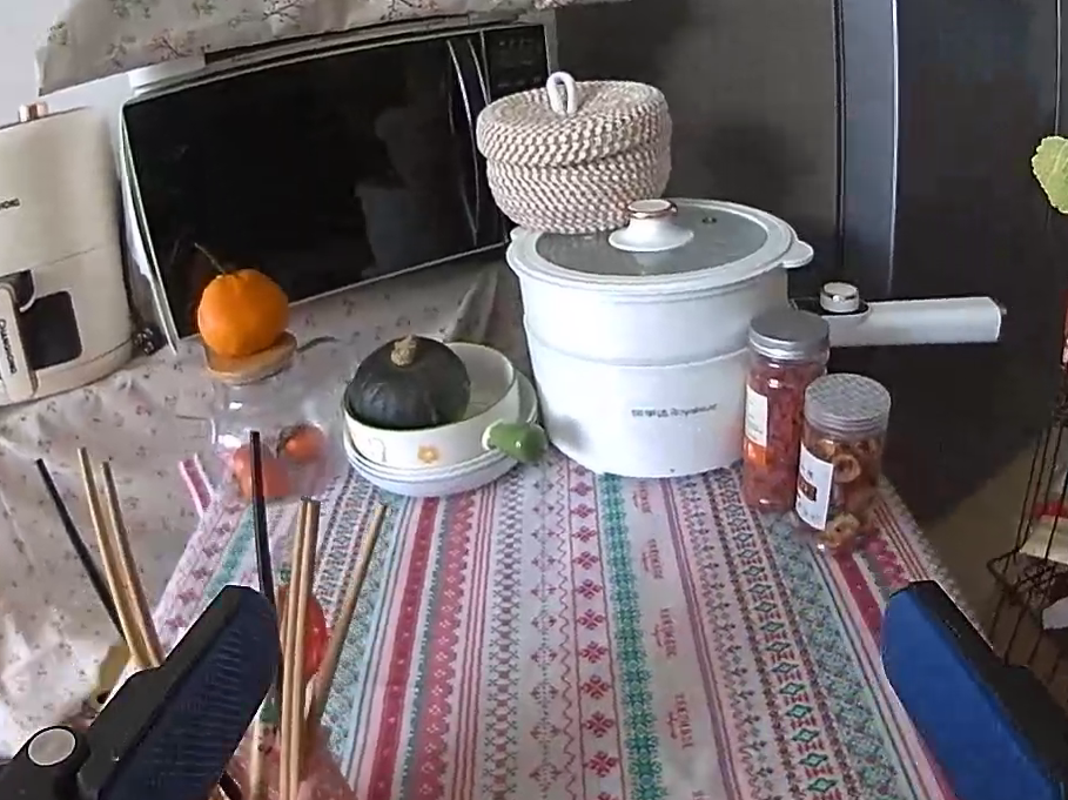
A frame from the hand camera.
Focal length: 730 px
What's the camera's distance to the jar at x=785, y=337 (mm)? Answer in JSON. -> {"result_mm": 476}
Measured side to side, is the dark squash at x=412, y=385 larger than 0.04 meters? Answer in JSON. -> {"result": true}
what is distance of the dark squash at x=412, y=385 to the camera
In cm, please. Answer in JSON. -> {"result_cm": 56.4}
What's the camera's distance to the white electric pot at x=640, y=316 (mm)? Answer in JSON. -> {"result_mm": 499}
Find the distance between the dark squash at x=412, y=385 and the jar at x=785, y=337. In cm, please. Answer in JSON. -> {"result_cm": 28.7}
